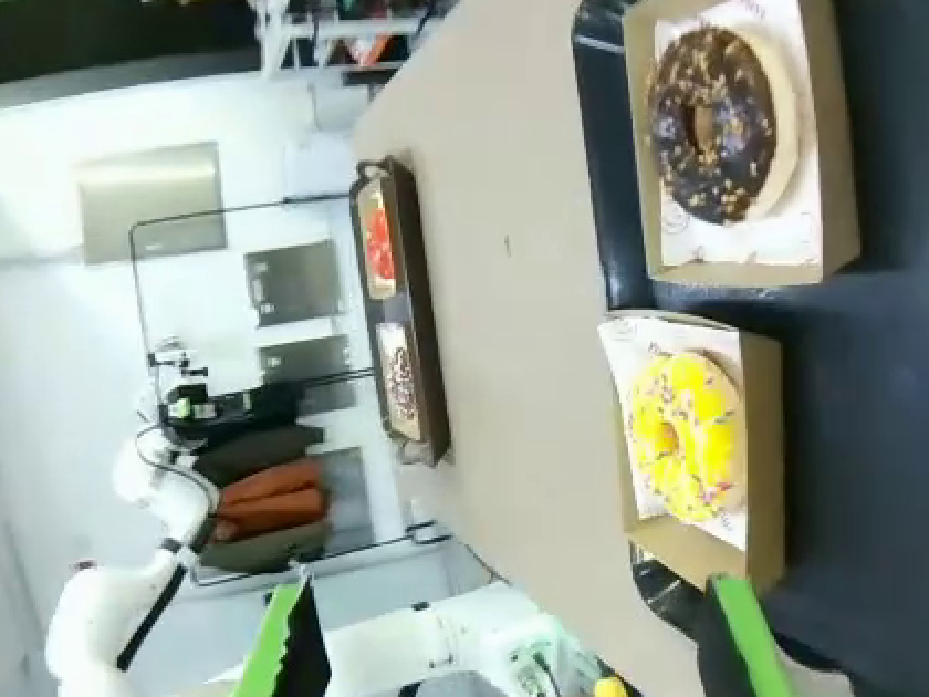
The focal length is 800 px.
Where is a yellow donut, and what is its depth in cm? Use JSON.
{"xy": [680, 394], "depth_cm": 40.6}
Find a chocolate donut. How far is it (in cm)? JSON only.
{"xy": [708, 89], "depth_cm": 33.6}
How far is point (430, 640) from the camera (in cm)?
110.4
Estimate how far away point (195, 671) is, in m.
4.226
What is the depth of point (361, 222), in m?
1.070
